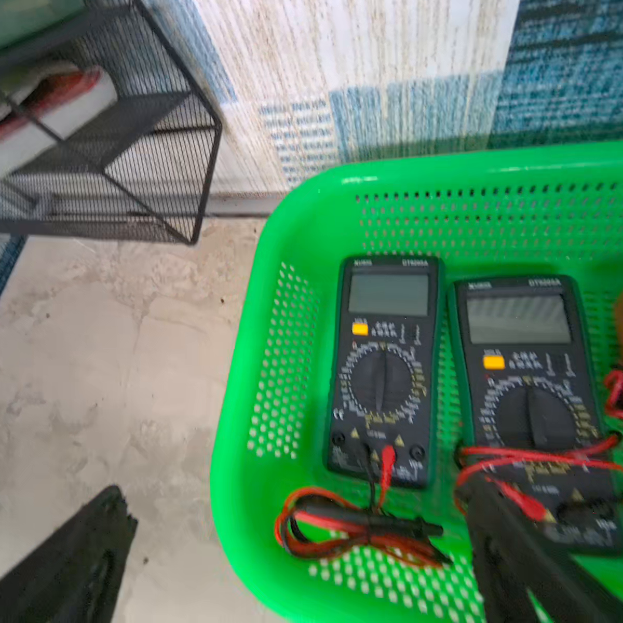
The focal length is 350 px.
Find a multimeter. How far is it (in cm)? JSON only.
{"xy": [382, 405], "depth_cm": 26.0}
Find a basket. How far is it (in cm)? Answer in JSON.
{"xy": [604, 213], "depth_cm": 23.4}
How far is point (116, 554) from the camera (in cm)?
9.1
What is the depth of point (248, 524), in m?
0.204
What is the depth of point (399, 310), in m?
0.281
